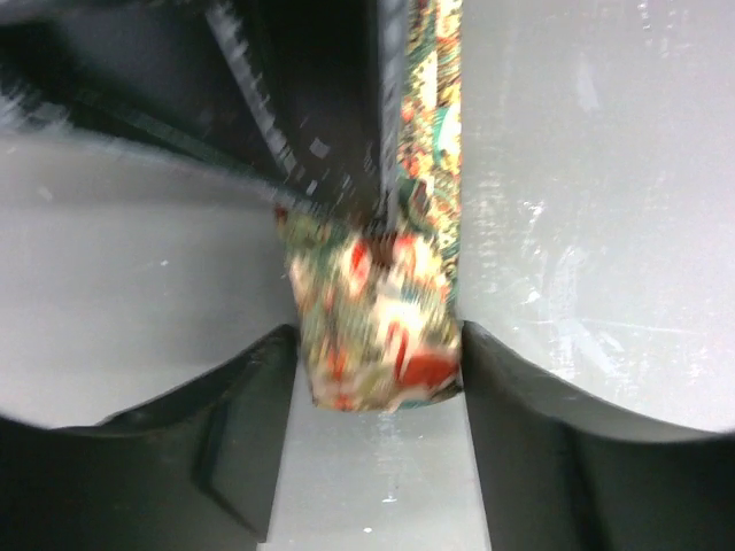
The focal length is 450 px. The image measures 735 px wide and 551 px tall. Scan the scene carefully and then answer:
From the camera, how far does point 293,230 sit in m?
0.117

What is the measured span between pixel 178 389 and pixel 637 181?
0.465 ft

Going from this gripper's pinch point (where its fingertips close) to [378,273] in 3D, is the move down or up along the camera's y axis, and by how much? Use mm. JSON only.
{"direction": "up", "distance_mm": 20}

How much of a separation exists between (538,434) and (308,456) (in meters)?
0.115

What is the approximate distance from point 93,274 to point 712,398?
0.220 metres

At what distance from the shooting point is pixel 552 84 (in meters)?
0.130

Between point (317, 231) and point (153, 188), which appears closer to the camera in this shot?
point (317, 231)

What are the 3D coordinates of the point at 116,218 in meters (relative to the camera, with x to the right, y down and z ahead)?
(-0.080, -0.018, 0.138)

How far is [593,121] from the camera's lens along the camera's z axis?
5.25 inches

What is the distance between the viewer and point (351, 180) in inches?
3.97

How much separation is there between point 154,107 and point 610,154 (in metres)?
0.126

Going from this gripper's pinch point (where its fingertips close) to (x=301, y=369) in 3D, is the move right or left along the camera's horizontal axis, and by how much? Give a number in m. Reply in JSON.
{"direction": "left", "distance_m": 0.026}

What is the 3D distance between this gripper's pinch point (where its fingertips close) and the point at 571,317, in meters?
0.067

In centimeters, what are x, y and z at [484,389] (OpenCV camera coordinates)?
(2.6, 2.7, 10.6)

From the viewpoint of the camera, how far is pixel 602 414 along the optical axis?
75 millimetres

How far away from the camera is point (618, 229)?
0.143m

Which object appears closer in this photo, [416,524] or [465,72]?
[465,72]

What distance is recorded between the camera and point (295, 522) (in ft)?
0.572

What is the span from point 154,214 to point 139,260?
0.053ft

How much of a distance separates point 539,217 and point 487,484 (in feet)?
0.266

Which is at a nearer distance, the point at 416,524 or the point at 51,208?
the point at 51,208

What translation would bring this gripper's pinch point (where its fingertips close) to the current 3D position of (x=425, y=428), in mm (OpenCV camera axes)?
(18, 37, 14)

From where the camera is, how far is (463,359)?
0.132 meters

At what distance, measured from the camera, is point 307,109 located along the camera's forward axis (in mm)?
82

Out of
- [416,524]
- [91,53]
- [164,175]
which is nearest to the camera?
[91,53]

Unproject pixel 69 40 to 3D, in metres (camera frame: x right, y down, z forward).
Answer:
(-0.044, -0.034, 0.065)

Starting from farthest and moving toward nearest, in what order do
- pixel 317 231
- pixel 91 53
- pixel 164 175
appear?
pixel 164 175, pixel 317 231, pixel 91 53
